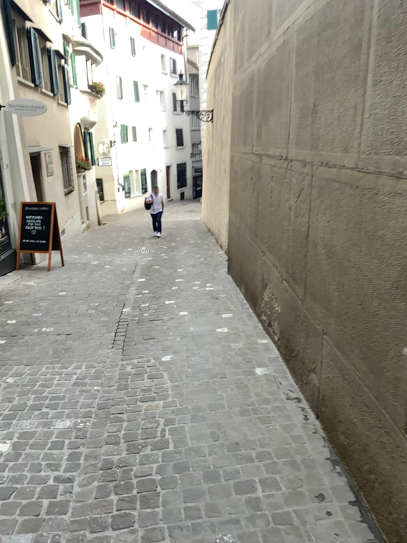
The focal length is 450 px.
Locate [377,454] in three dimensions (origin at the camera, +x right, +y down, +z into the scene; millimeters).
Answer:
(697, 751, 1802)

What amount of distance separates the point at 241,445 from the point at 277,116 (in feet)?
7.88

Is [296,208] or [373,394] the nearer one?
[373,394]

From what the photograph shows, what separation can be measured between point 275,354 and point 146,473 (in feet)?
5.60

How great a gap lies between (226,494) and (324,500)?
0.44m

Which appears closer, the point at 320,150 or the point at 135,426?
the point at 320,150

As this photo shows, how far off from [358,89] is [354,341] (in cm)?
112

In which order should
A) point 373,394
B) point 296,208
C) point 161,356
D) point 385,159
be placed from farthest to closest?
1. point 161,356
2. point 296,208
3. point 373,394
4. point 385,159

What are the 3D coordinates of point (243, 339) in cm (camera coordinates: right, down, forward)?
(37, 67, 409)

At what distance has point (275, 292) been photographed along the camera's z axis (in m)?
3.77

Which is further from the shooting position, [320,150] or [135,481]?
[320,150]

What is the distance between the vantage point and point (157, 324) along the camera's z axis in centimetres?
459

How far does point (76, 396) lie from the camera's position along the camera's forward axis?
3.10 m

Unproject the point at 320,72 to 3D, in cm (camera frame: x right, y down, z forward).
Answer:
(65, -107, 251)

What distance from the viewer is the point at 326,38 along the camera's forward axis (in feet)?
7.87

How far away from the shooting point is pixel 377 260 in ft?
5.98

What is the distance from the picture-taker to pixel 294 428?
2.59 metres

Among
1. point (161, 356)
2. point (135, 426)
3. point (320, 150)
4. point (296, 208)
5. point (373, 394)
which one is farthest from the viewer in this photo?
point (161, 356)

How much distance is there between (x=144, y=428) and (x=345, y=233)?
161cm

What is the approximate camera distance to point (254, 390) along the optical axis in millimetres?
3088

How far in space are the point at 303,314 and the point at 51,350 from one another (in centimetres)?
225

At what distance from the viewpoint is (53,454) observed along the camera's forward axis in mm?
2463

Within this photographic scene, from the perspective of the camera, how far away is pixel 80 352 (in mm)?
3893
